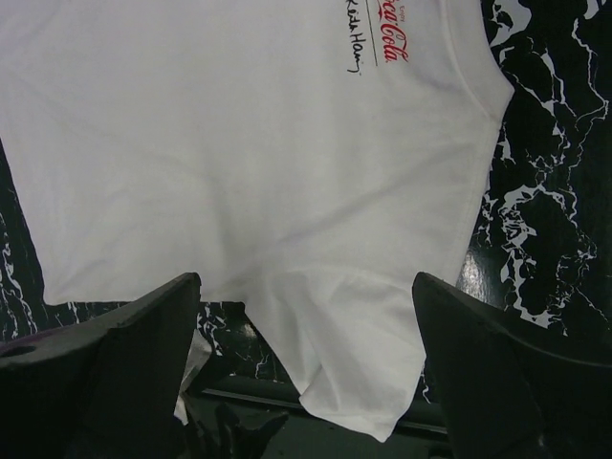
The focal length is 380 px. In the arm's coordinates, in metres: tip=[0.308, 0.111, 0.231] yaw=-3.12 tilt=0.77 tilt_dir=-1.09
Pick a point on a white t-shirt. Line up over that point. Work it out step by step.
White t-shirt: at (292, 152)
Spot straight below the gripper: (402, 210)
Offset right in the image ≈ -0.110 m
Offset up in the image ≈ 0.054 m
Image right, in the arm's axes = (cos(yaw), sin(yaw)) = (cos(-3.12), sin(-3.12)) = (-1.000, -0.022)
Image up, in the arm's axes = (-sin(yaw), cos(yaw)) = (0.022, -1.000)
Move = offset right · image right + offset up · image up = -0.110 · (-1.000, -0.022) + 0.054 · (0.022, -1.000) = (0.111, -0.052) m
Target = tip + move = (0.308, 0.111) + (0.111, -0.052) = (0.419, 0.059) m
Distance to move = √(0.111² + (-0.052)²) = 0.123 m
Lined up before moving (within 0.02 m)? 0.123 ≥ 0.02, so no
